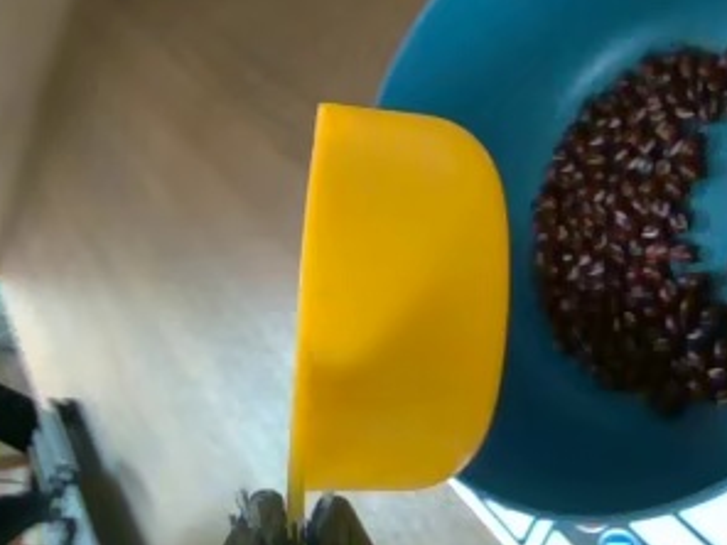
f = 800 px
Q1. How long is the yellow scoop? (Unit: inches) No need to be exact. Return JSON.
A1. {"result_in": 2}

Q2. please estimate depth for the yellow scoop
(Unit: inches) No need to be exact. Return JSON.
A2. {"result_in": 4}

